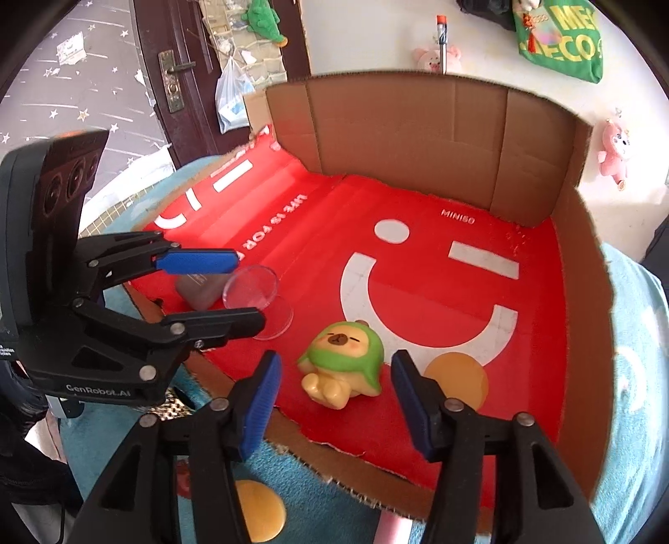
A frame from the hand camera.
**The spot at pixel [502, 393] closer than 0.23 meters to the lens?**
Yes.

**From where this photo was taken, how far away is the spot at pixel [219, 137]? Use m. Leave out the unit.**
0.808

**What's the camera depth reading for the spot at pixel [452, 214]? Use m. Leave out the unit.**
0.232

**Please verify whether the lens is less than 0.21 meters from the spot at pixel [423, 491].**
Yes.

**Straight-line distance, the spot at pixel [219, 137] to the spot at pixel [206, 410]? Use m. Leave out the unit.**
1.066

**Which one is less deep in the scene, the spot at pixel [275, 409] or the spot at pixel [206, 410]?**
spot at pixel [206, 410]

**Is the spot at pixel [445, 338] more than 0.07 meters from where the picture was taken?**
Yes.

